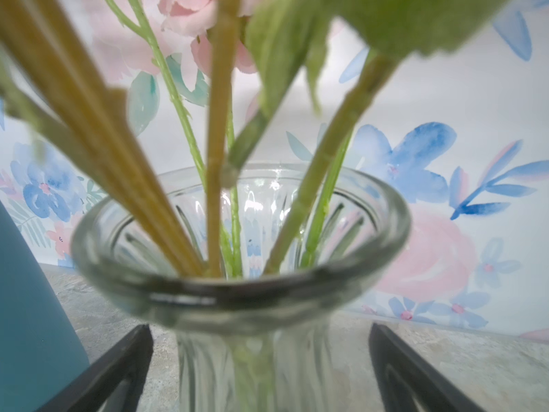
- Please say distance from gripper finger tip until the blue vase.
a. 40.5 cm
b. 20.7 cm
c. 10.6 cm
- b.
